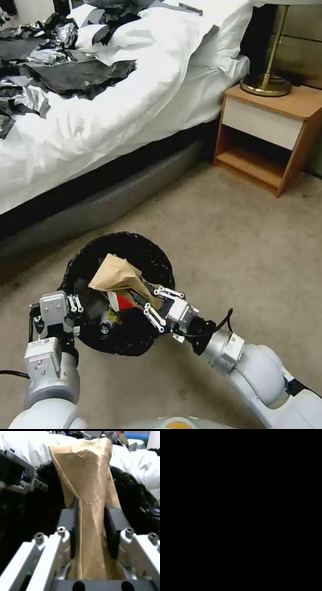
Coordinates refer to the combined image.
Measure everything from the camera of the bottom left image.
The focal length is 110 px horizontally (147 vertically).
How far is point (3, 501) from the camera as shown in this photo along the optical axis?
0.605 ft

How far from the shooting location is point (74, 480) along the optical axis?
11.8 cm

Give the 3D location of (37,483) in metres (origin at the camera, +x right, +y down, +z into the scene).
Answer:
(-0.075, -0.037, 0.193)

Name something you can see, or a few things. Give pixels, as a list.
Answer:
- brown paper [86, 482]

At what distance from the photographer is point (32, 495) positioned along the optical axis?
20.8 cm

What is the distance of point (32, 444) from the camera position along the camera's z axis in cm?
56.5

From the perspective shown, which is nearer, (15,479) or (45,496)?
(15,479)

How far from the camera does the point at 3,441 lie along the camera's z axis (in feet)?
1.900

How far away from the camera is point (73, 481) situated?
11.9 centimetres

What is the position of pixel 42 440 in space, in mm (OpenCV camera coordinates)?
(-196, -272, 559)

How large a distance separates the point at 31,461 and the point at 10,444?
0.136 metres

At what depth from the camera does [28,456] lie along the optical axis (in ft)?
1.871

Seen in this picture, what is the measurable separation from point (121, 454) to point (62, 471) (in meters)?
0.463

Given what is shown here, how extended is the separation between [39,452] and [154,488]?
56.2 cm

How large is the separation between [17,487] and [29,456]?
1.559ft

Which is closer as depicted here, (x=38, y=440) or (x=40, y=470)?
(x=40, y=470)

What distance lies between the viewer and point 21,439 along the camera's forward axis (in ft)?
1.897
